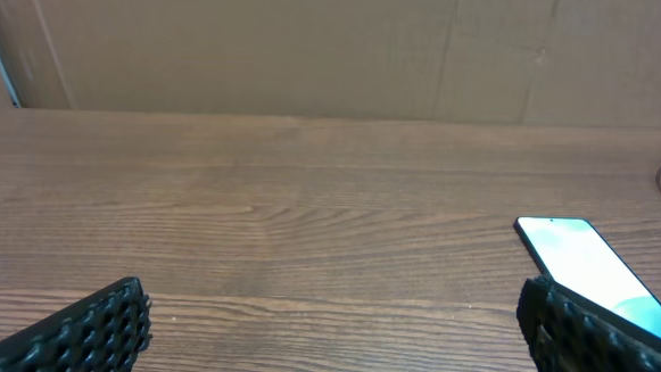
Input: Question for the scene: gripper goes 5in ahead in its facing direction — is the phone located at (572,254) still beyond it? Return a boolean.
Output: True
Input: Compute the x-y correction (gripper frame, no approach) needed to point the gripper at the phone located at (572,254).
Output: Right: 22.6cm; down: 14.8cm
